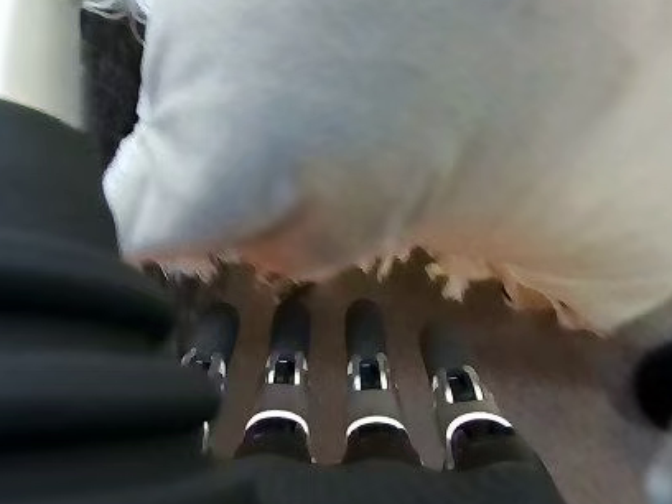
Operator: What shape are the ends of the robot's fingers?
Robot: The fingertips are rounded.
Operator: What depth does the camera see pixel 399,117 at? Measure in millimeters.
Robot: 142
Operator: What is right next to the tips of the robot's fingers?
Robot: The cushion's fringed edge
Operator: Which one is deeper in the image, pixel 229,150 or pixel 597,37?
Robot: pixel 597,37
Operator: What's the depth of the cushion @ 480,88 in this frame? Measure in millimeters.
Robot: 153
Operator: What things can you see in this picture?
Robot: A pale cushion with a fringed edge, dark robot fingers and a brownish surface are in view.
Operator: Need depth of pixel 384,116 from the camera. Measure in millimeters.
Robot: 140
